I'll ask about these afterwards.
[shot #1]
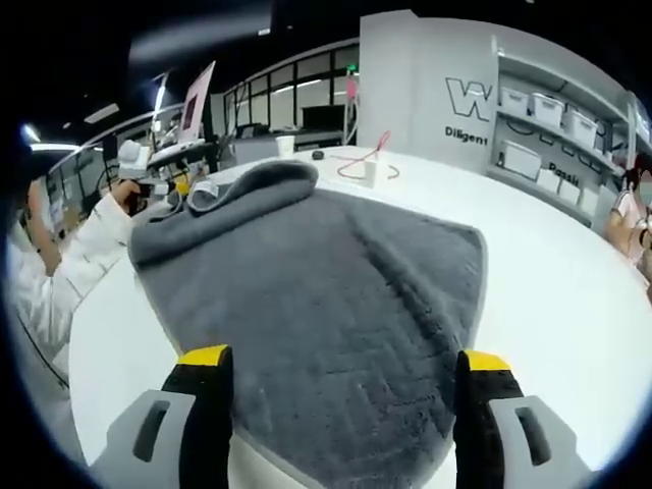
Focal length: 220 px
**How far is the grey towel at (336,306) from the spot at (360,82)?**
The real-world distance between the grey towel at (336,306) and the spot at (360,82) is approximately 2902 mm.

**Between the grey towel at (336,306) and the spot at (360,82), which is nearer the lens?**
Checking the spot at (360,82) against the grey towel at (336,306), the one with less depth is the grey towel at (336,306).

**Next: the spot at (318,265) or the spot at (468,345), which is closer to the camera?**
Of the spot at (318,265) and the spot at (468,345), the shallower in depth is the spot at (468,345).

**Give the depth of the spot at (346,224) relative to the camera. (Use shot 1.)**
Measured from the camera, the spot at (346,224) is 285 mm away.

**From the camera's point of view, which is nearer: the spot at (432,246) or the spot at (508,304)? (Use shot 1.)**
Checking the spot at (432,246) against the spot at (508,304), the one with less depth is the spot at (508,304).

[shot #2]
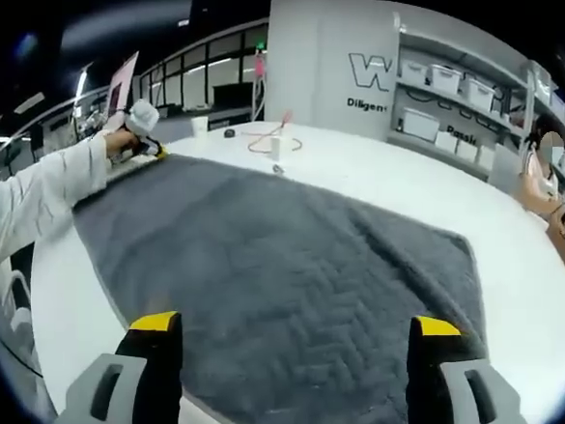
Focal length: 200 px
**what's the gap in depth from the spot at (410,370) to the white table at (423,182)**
The distance from the camera to the white table at (423,182) exceeds that to the spot at (410,370) by 388 mm.

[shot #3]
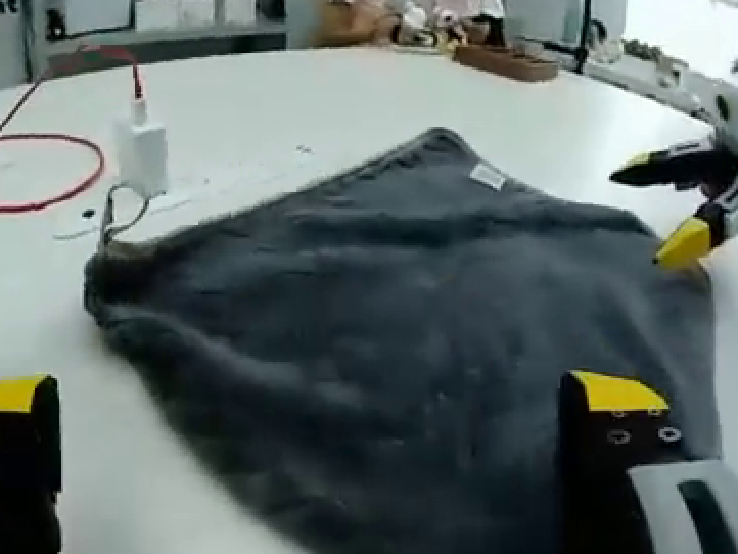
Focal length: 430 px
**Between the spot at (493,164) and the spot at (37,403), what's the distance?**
The spot at (37,403) lies at a distance from the spot at (493,164) of about 457 mm.

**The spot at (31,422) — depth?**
Along the camera's viewing axis, the spot at (31,422) is 72 mm out.

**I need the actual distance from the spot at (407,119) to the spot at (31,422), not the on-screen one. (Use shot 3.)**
The 3D distance between the spot at (407,119) and the spot at (31,422) comes to 605 mm.

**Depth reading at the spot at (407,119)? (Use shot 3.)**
The spot at (407,119) sits 601 mm from the camera.

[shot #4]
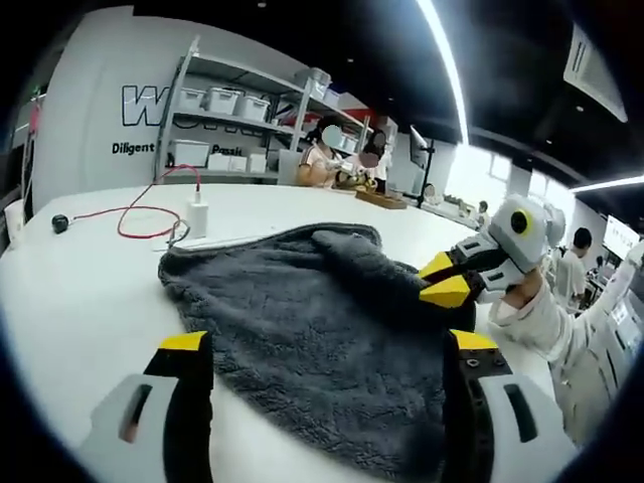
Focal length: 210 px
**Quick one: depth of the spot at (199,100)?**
The distance between the lens and the spot at (199,100) is 1429 mm.

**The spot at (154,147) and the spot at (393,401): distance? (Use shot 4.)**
Straight-line distance, the spot at (154,147) to the spot at (393,401): 2603 mm.

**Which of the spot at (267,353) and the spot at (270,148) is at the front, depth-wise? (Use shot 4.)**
The nearer to the camera, of the spot at (267,353) and the spot at (270,148), is the spot at (267,353).

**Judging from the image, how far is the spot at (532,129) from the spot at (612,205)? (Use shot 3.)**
The estimated distance from the spot at (612,205) to the spot at (532,129) is 243 mm.

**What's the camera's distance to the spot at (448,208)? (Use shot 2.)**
The spot at (448,208) has a depth from the camera of 333 mm.

